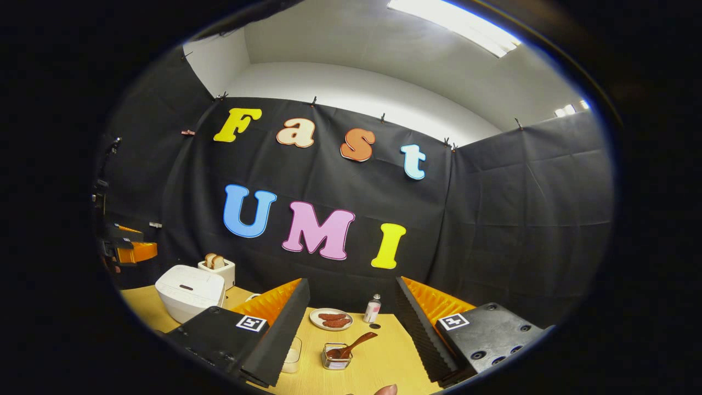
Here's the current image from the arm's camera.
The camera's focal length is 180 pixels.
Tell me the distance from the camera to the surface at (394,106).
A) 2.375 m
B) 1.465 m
B
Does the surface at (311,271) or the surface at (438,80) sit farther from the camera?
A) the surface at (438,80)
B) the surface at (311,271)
A
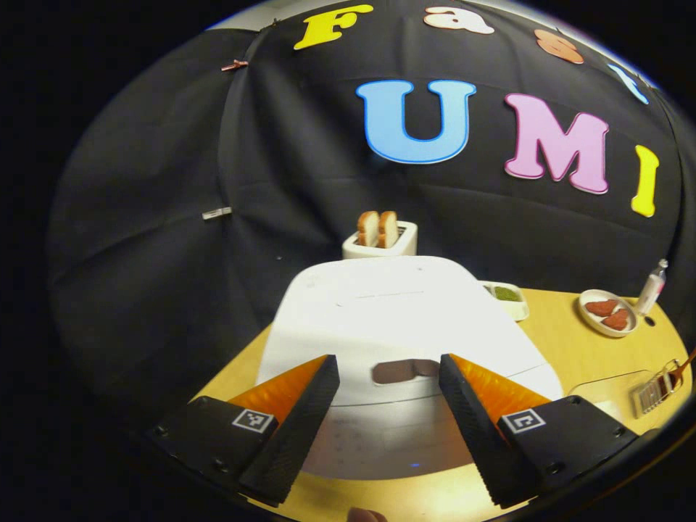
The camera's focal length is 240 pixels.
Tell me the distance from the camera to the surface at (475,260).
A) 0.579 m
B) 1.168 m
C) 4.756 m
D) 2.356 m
A
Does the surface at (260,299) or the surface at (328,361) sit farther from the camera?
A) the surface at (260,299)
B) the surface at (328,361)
A
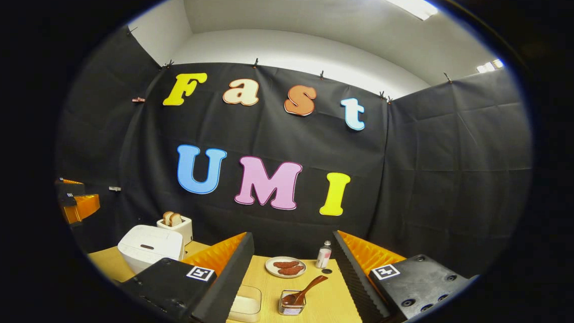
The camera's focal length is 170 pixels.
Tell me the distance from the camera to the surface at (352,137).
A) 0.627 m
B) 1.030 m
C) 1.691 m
B
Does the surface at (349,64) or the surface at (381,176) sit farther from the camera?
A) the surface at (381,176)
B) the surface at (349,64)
B
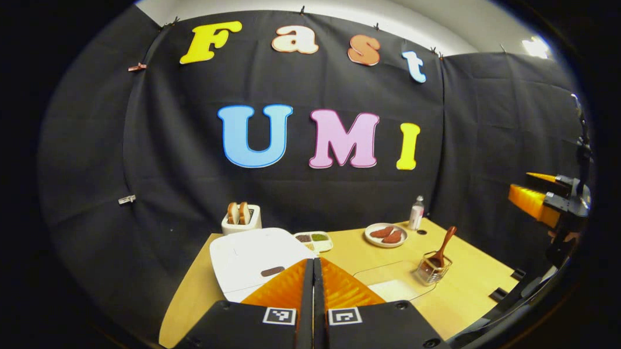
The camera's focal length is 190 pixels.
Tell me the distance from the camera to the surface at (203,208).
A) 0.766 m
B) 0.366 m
A
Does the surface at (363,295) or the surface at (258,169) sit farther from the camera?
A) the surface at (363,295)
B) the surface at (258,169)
B
